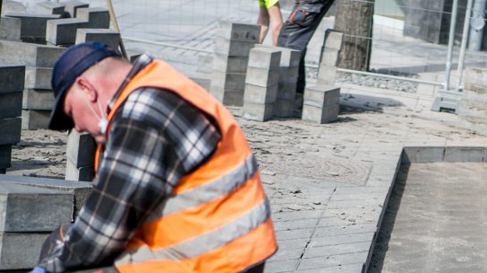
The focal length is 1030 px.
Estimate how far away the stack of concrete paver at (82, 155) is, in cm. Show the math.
Endpoints: (82, 133), (78, 181)
Real size ≈ 30.9 cm
Size in the image = sqrt((82 - 78)^2 + (181 - 133)^2) = 48 px
Depth = focal length * real size / size in the image = 1030 * 30.9 / 48 = 663.1 cm
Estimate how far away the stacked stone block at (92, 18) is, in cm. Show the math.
Endpoints: (75, 17), (109, 18)
Real size ≈ 38.5 cm
Size in the image = sqrt((109 - 75)^2 + (18 - 17)^2) = 34 px
Depth = focal length * real size / size in the image = 1030 * 38.5 / 34 = 1166.3 cm
